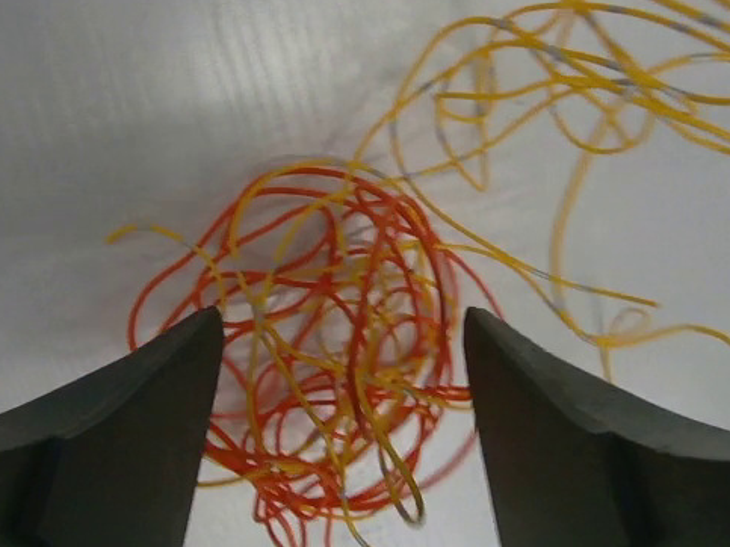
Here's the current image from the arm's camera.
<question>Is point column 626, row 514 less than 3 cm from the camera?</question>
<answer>no</answer>
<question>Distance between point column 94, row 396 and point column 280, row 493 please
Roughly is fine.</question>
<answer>approx. 12 cm</answer>
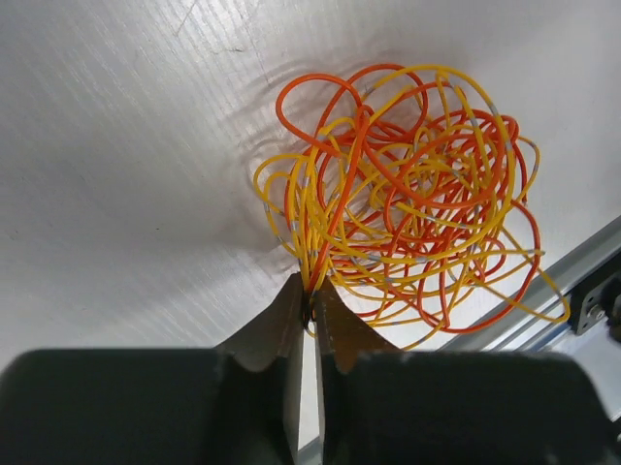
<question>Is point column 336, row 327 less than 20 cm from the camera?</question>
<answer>yes</answer>
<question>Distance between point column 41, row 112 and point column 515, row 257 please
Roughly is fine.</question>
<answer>approx. 25 cm</answer>
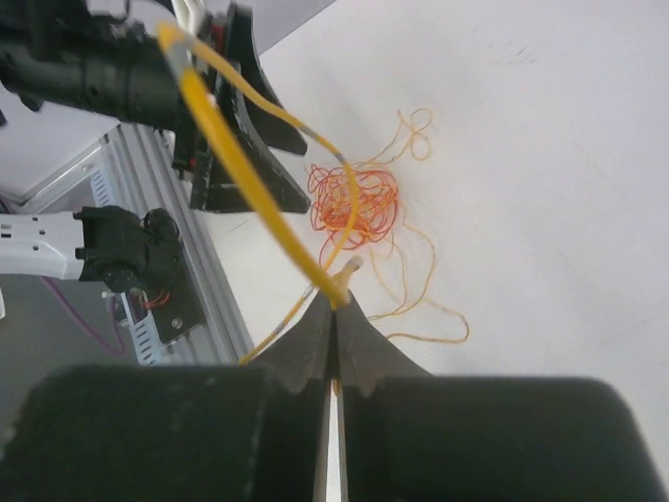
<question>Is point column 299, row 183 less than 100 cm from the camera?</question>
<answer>yes</answer>
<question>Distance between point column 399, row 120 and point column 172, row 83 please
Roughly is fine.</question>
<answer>approx. 35 cm</answer>
